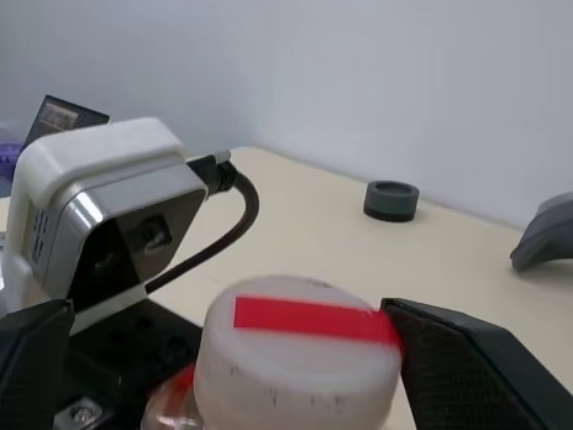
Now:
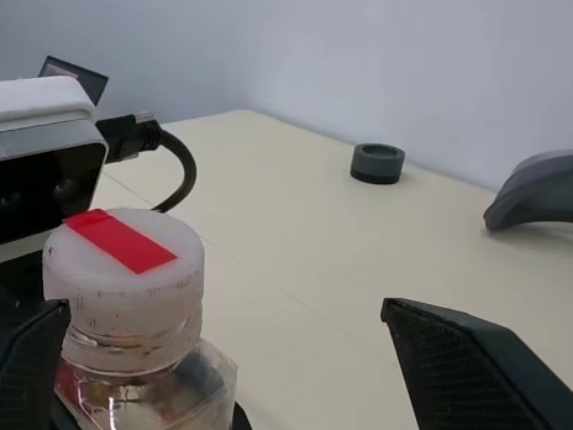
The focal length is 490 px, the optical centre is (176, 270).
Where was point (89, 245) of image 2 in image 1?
moved
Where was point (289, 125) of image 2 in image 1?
[295, 162]
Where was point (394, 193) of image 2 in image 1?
[411, 231]
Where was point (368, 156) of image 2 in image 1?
[382, 193]
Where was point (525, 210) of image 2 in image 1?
[553, 249]
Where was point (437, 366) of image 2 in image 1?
on the gripper
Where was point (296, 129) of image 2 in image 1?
[303, 165]
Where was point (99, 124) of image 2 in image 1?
moved
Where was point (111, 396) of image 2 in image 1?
moved
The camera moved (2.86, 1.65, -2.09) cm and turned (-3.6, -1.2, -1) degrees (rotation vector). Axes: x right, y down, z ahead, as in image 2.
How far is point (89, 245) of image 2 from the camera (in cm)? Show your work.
In image 1: it moved, so can't triangulate
Estimated depth: about 12.9 cm
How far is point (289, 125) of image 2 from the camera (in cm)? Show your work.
In image 1: (295, 162)
Lens distortion: small
With the camera's turn undone = (295, 162) rotated by (3.6, 1.2, 1) degrees = (310, 131)
Parallax in x = 310 - 289 = 21 px
Pixels from centre = 310 - 176 = 134 px
Depth = (focal length * move right - pixels from centre * move ahead) / parallax = (490 * 2.86 - 134 * (-2.09)) / 21 = (1401.4 - (-280.06)) / 21 = 1681.46 / 21 = 80.1 cm
